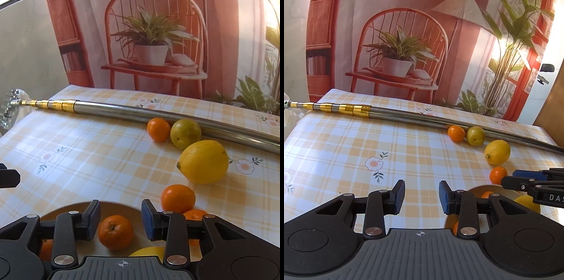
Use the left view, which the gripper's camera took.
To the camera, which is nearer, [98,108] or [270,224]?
[270,224]

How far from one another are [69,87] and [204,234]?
631mm

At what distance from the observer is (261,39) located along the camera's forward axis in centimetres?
46.4

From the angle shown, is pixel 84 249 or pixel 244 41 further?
pixel 244 41

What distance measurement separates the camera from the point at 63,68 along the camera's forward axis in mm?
1133

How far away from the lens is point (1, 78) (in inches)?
40.00

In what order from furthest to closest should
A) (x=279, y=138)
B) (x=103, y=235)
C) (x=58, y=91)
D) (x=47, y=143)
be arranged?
(x=58, y=91) > (x=47, y=143) > (x=279, y=138) > (x=103, y=235)

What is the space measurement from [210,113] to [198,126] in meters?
0.123

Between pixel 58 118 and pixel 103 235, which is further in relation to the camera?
pixel 58 118

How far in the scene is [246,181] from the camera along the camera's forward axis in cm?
23.1

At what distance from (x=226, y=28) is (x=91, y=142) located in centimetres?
56.0

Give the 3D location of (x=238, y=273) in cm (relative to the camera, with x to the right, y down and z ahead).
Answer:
(3.3, 4.1, 4.4)

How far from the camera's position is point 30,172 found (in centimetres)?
28.3

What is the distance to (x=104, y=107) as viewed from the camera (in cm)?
37.7

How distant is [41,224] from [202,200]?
191mm

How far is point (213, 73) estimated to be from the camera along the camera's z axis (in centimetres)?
63.9

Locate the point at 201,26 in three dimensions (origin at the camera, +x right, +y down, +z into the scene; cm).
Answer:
(21.5, -38.6, 54.6)

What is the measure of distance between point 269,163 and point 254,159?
27mm

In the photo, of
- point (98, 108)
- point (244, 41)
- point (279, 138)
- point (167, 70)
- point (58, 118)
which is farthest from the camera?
point (167, 70)

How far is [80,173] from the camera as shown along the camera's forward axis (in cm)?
27.2

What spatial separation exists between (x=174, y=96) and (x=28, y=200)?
37.6cm

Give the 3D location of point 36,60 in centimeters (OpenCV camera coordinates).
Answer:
(-65.5, -53.9, 104.9)

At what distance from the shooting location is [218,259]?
0.052 metres
